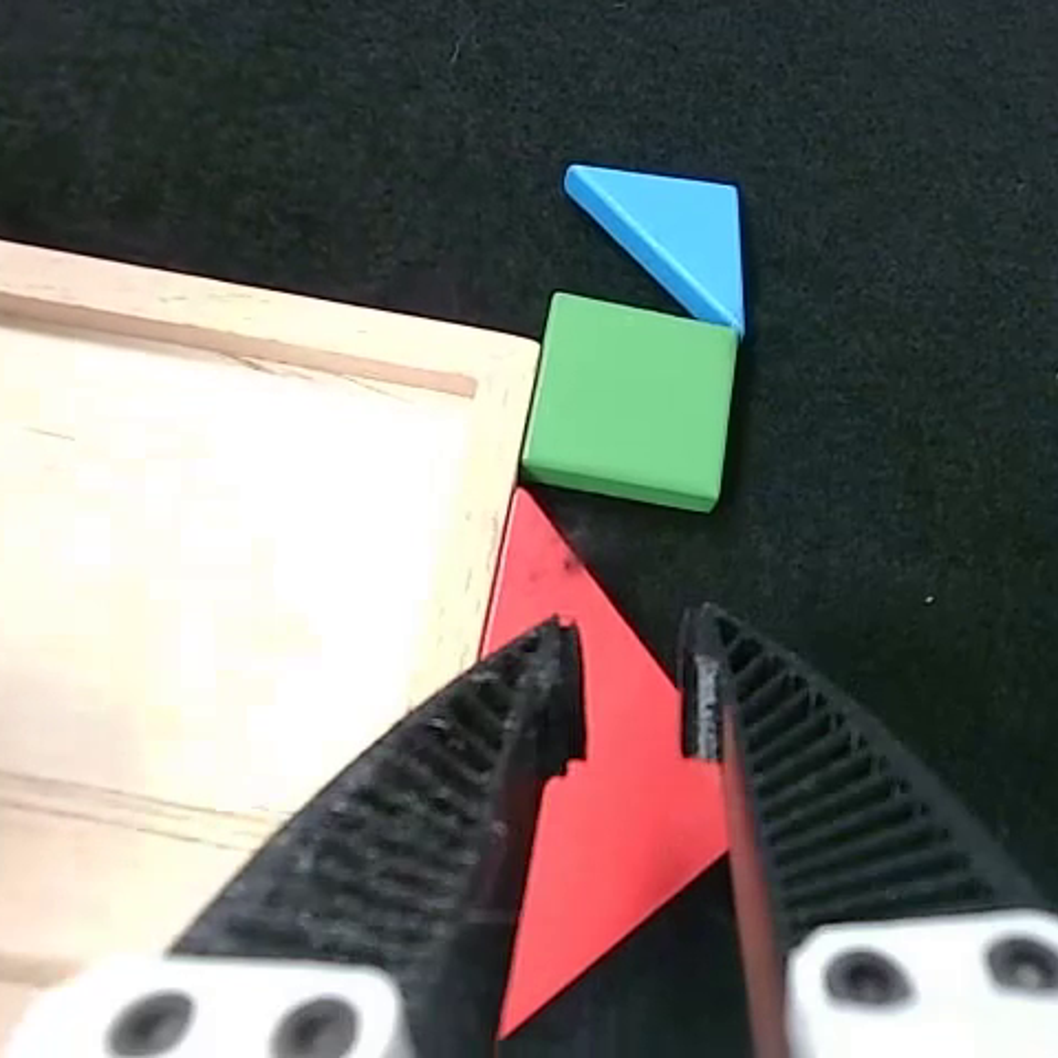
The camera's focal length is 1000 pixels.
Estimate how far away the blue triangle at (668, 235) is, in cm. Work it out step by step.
Actual size ≈ 2.3 cm
Endpoints: (639, 266), (720, 184)
Apparent size = sqrt((720 - 639)^2 + (266 - 184)^2) = 115 px
Distance from the camera = focal length * actual size / apparent size = 1000 * 2.3 / 115 = 20.0 cm
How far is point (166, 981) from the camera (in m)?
0.074
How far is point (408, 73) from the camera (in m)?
0.208
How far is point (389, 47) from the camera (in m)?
0.210
